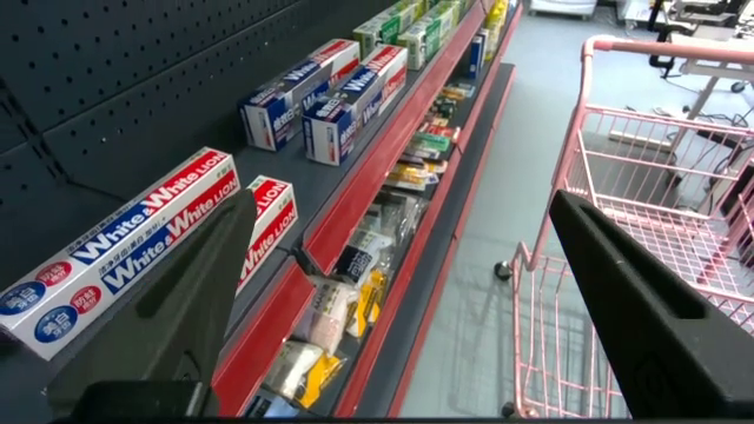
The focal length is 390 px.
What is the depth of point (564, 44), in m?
3.049
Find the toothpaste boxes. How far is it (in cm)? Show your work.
Position in the image: (154, 240)
Opposite edges: (99, 223), (142, 275)
Size in the image = sqrt((142 - 99)**2 + (275 - 223)**2) = 67 px
Real size ~ 5.3 cm
Depth = focal length * real size / size in the image = 390 * 5.3 / 67 = 30.9 cm
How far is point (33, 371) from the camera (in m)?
0.279
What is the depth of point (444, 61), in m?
0.695
